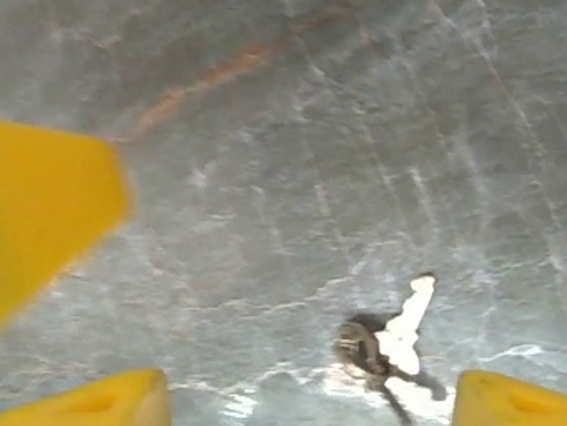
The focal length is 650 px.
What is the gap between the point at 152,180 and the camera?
20.1 centimetres

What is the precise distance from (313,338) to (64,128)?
0.378 feet

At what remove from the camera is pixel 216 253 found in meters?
0.189

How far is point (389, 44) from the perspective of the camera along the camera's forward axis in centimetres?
14.9

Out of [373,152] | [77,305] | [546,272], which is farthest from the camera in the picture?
[77,305]

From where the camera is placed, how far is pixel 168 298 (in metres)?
0.203

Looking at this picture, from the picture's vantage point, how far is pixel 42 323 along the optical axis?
24.4 cm

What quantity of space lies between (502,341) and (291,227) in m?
0.060

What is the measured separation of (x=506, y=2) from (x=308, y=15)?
5.0 cm

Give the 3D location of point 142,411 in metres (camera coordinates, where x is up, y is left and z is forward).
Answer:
(-0.024, 0.017, 0.083)

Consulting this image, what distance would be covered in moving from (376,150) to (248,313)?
61 mm

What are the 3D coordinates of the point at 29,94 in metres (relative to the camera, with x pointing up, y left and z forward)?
(0.043, 0.091, 0.233)

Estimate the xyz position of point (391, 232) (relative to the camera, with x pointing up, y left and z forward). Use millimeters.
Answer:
(-4, -26, 155)

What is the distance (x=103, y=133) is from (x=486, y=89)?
0.126 meters

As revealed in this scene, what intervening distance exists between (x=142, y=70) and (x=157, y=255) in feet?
0.187

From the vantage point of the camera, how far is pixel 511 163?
0.136 m

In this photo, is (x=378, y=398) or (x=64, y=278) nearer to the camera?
(x=378, y=398)

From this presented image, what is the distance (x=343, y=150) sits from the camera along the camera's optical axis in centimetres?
16.0

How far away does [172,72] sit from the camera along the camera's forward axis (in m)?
0.191

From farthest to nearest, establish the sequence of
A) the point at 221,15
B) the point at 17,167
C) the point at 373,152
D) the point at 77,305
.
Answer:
1. the point at 77,305
2. the point at 221,15
3. the point at 373,152
4. the point at 17,167

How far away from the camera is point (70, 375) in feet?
0.779

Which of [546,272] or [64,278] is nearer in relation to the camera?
[546,272]

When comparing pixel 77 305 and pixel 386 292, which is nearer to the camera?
pixel 386 292
